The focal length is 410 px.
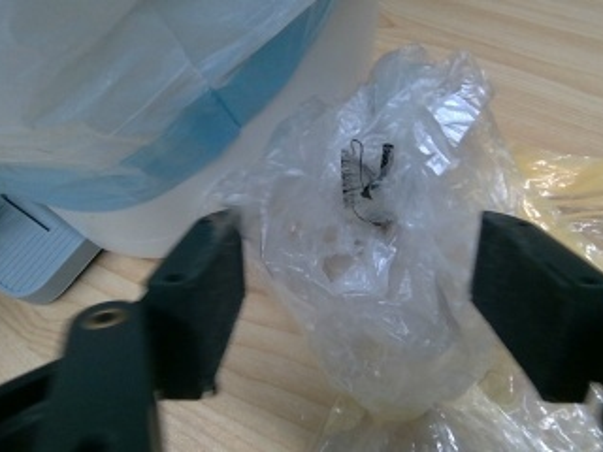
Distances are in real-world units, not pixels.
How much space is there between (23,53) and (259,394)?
0.12 meters

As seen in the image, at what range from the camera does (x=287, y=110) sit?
12.9 centimetres

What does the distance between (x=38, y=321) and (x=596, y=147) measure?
25.1cm

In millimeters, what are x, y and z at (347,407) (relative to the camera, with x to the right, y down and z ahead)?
(16, 61, 136)

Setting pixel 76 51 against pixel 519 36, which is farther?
pixel 519 36

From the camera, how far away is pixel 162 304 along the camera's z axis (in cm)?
7.0

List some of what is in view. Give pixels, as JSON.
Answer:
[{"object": "crumpled clear plastic bag", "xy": [379, 234]}]

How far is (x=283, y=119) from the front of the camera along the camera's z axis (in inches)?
5.17

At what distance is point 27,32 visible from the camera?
2.68 inches

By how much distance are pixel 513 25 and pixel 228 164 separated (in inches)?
8.28

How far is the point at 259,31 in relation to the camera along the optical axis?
9.9 cm

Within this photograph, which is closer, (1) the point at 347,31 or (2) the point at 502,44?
(1) the point at 347,31

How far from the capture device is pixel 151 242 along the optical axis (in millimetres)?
155

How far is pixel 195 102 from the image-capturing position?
0.335ft

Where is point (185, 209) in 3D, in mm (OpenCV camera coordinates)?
(-37, -5, 135)

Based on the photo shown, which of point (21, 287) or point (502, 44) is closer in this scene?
point (21, 287)

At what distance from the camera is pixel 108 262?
0.571 ft

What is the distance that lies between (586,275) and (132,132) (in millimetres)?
97
